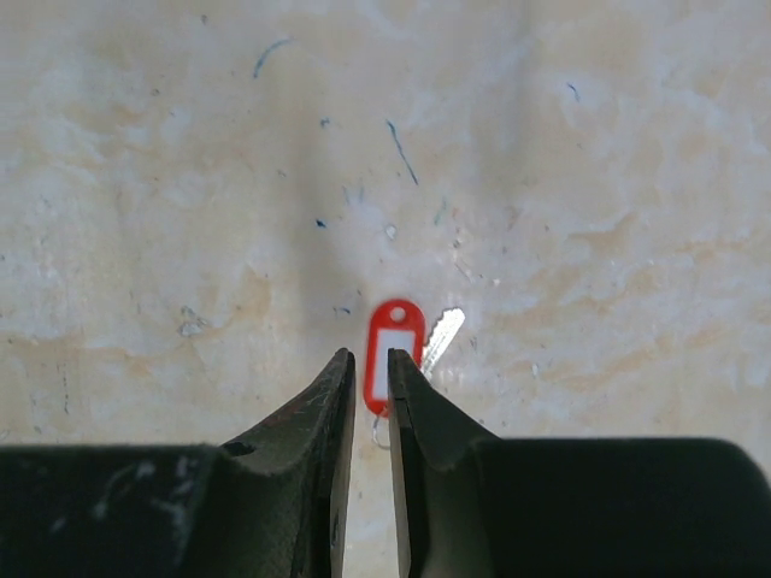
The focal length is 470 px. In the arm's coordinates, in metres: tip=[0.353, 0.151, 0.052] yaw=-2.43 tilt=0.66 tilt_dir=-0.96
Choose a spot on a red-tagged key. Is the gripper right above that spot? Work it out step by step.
Red-tagged key: pixel (398, 325)
Where the gripper would land: (366, 324)
Error right in the image ≈ 0.012 m
Error up in the image ≈ -0.001 m
Image right, in the arm's axes = (cos(yaw), sin(yaw)) = (cos(-2.43), sin(-2.43)) = (-0.757, -0.653)
Image up, in the arm's axes = (-sin(yaw), cos(yaw)) = (0.653, -0.757)
Move = error right * image right + error up * image up = 0.012 * (-0.757, -0.653) + (-0.001) * (0.653, -0.757) = (-0.010, -0.007) m
Target = tip + move = (0.353, 0.151) + (-0.010, -0.007) = (0.343, 0.144) m
Distance to move = sqrt((-0.010)^2 + (-0.007)^2) = 0.012 m
Lined up (within 0.02 m)? 0.012 < 0.02, so yes
